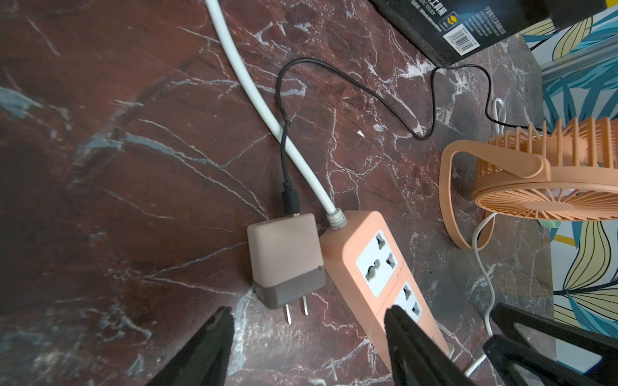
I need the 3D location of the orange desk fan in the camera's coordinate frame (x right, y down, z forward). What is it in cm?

21.3, -1.4, 19.3

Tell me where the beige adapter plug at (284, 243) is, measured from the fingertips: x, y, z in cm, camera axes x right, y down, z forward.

-1.4, -2.2, 3.2

